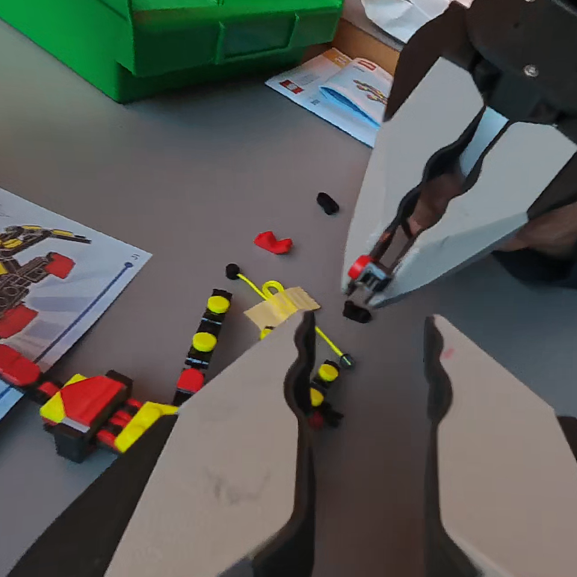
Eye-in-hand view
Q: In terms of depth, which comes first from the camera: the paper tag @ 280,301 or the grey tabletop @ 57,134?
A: the paper tag
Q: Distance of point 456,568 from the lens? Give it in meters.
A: It's roughly 0.061 meters from the lens.
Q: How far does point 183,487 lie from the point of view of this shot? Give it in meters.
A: About 0.079 meters from the camera.
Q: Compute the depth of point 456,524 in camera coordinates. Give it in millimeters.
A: Looks like 64 millimeters.
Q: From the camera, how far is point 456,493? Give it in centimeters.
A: About 7.0 centimeters from the camera.
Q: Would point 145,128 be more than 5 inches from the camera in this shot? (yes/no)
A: yes
